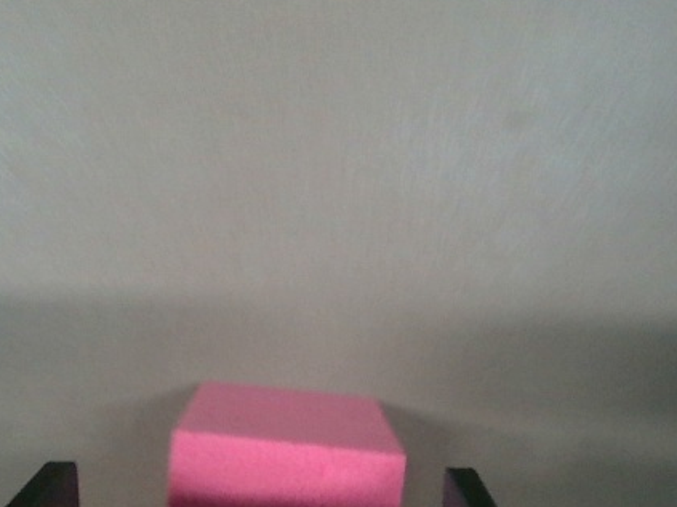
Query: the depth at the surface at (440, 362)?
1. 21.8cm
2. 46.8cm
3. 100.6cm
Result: 1. 21.8cm
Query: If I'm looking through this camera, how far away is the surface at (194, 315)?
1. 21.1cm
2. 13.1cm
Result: 1. 21.1cm
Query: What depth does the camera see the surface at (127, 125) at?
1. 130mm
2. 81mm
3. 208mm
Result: 3. 208mm
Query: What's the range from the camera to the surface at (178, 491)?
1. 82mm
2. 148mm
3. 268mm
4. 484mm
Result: 2. 148mm
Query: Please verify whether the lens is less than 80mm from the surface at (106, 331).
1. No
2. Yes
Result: 1. No
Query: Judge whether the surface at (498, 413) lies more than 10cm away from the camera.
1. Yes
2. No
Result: 1. Yes
